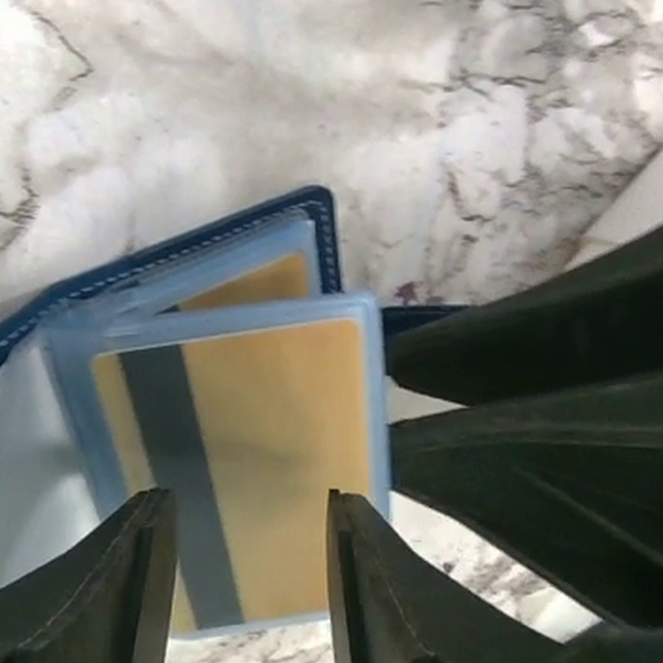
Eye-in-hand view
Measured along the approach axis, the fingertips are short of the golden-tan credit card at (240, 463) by 1.5 cm.
